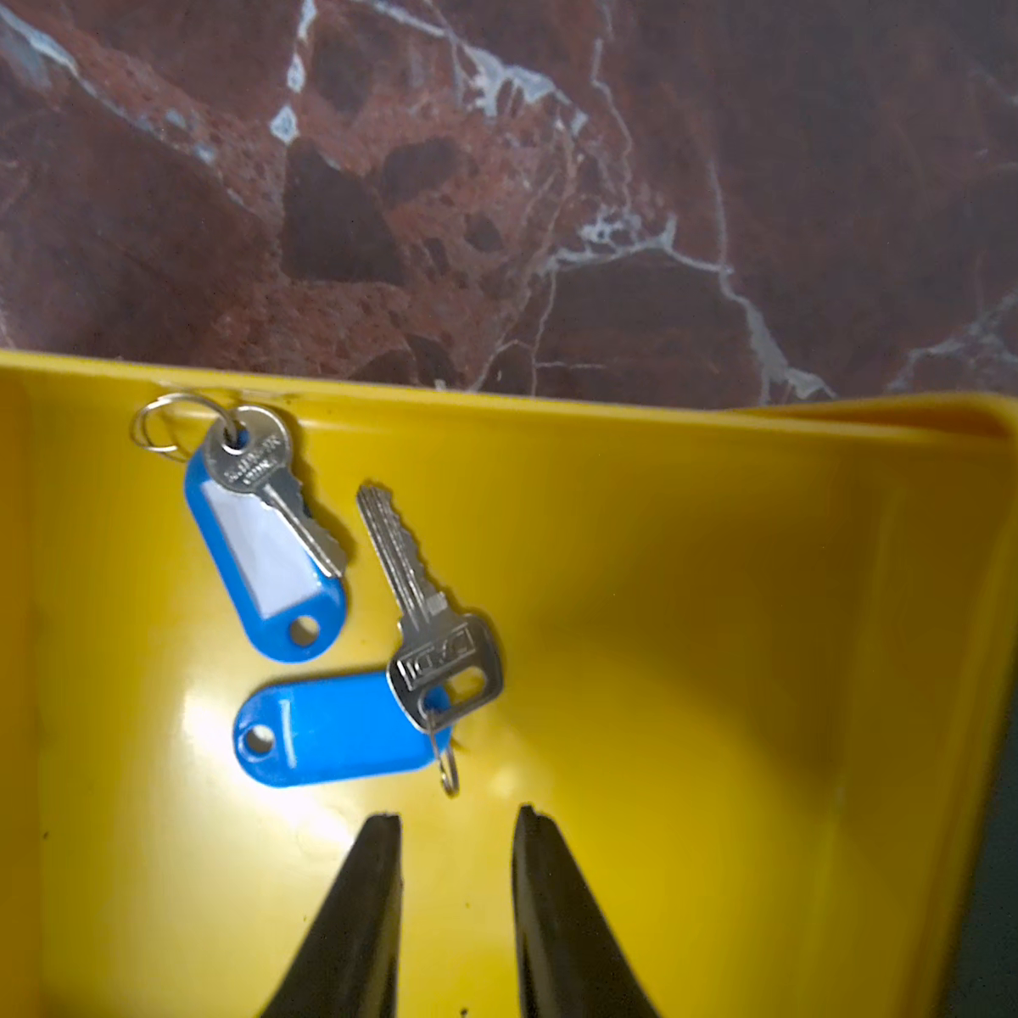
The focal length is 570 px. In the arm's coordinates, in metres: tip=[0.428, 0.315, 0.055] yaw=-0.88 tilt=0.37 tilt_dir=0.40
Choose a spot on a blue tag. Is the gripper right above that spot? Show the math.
Blue tag: at (323, 729)
Spot straight below the gripper: (440, 732)
Gap right in the picture: about -0.026 m
Gap up in the picture: about 0.001 m
Picture right, in the arm's axes = (cos(yaw), sin(yaw)) = (cos(-0.88), sin(-0.88)) = (0.637, -0.771)
Picture up, in the arm's axes = (-sin(yaw), cos(yaw)) = (0.771, 0.637)
Move = gap right * picture right + gap up * picture up = -0.026 * (0.637, -0.771) + 0.001 * (0.771, 0.637) = (-0.016, 0.021) m
Goal = tip + move = (0.428, 0.315) + (-0.016, 0.021) = (0.412, 0.336) m
Distance to move = sqrt((-0.016)^2 + 0.021^2) = 0.026 m
Lined up (within 0.02 m)? 0.026 >= 0.02, so no
